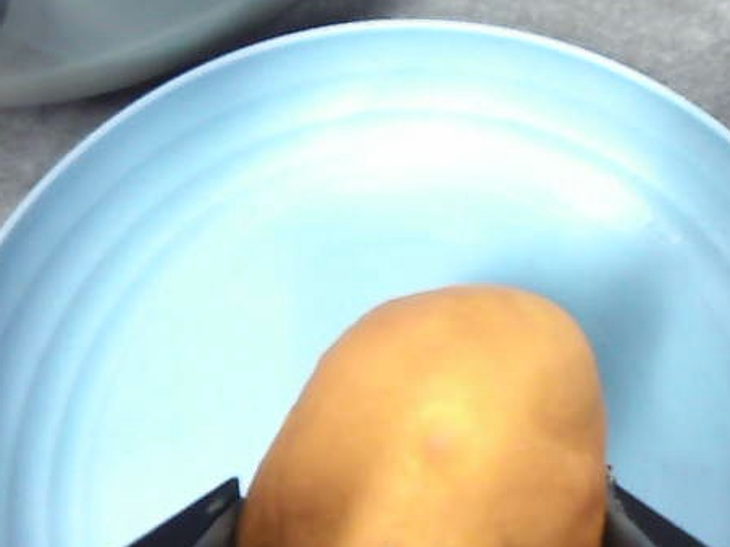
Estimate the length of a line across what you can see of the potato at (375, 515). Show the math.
Physical size ≈ 5.7 cm
Edge pixels: (239, 515), (604, 515)
Size in the image = 604 − 239 = 365 px
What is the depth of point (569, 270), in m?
0.169
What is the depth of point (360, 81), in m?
0.167
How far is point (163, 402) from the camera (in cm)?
17.1
